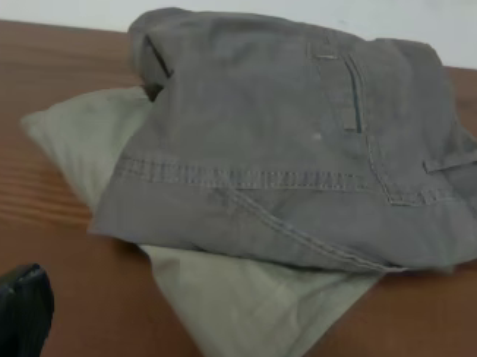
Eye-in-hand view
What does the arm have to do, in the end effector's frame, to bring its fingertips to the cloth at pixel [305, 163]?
1.5 centimeters to the right, 6.3 centimeters down, 15.1 centimeters forward

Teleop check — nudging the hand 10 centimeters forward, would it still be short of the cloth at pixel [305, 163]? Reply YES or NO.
YES

